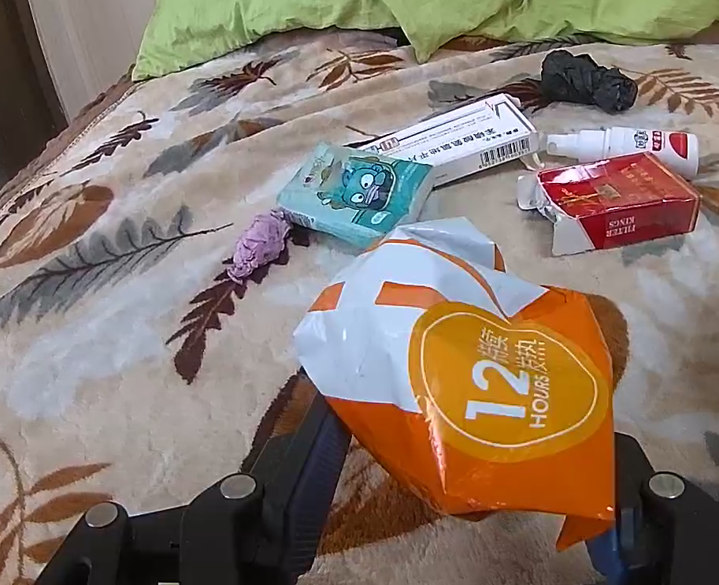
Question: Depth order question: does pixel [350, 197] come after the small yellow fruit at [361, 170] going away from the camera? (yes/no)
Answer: I can't answer that: there isn't a small yellow fruit in the photo.

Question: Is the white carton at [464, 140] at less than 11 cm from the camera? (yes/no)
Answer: no

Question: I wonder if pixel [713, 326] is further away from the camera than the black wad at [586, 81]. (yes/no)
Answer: no

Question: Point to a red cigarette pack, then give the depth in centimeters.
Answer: [621, 207], 21 cm

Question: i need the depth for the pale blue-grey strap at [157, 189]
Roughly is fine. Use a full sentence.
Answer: The camera can't see the pale blue-grey strap from here.

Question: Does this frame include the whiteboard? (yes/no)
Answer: no

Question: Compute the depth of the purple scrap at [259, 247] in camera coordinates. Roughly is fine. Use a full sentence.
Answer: By my estimate, the purple scrap at [259, 247] is 24 cm from the camera.

